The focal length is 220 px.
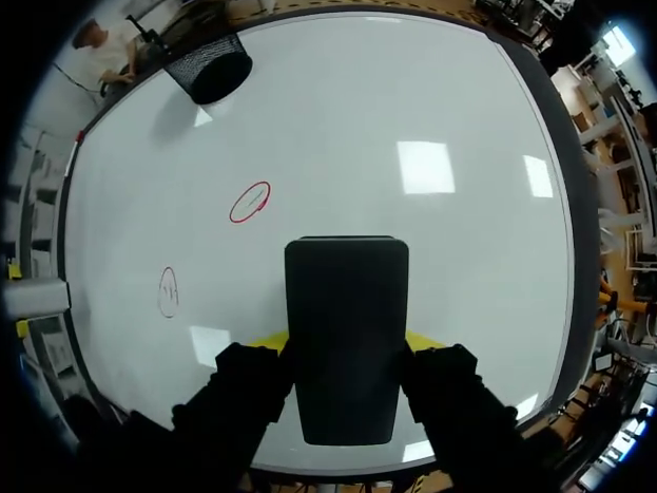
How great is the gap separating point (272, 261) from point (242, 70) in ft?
0.666

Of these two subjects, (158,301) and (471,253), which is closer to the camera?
(471,253)

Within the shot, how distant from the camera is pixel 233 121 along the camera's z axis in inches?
6.95

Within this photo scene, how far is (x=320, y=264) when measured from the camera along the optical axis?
8.1 cm

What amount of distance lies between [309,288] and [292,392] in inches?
5.53

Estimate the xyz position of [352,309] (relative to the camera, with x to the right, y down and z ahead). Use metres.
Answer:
(0.009, 0.024, 0.080)

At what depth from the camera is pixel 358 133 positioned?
0.166 metres

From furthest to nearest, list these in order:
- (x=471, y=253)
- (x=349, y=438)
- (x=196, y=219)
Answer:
(x=196, y=219) > (x=471, y=253) > (x=349, y=438)

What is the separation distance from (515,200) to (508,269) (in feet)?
0.221

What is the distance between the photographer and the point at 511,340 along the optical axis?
5.83 inches

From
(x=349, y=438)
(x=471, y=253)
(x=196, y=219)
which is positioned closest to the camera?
(x=349, y=438)

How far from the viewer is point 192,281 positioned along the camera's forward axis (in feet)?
0.572

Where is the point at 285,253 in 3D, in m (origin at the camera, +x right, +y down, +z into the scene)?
(-0.016, 0.003, 0.083)

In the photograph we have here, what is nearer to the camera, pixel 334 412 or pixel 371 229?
pixel 334 412

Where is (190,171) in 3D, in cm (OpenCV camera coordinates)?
(-13.6, -7.3, 17.8)

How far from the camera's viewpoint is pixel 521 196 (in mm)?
151

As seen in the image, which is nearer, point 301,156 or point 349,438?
point 349,438

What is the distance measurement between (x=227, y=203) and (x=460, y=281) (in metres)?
0.204

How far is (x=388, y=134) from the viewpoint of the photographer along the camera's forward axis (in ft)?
0.539

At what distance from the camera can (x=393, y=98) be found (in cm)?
16.5

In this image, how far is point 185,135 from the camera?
0.181 metres

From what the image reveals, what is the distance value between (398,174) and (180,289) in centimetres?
21.9

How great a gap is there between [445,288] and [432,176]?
91mm
